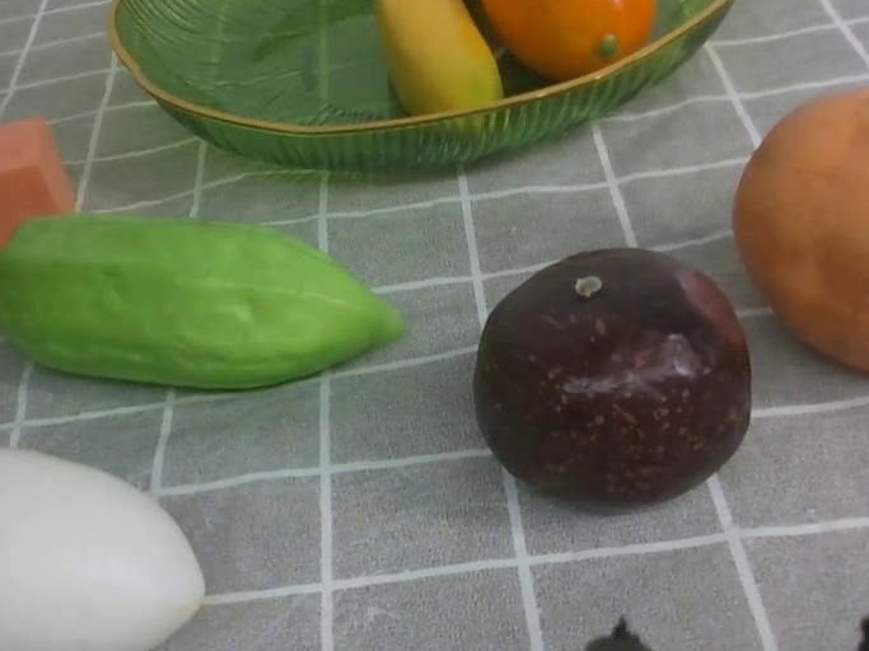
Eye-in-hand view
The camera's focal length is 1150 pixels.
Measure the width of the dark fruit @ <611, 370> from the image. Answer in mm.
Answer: 62 mm
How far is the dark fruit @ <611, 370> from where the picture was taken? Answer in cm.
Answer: 25.3 cm
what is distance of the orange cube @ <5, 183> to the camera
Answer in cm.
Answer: 40.5 cm
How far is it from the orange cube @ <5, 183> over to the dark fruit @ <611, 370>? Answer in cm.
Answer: 24.0 cm
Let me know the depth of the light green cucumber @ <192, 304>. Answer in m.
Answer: 0.315 m
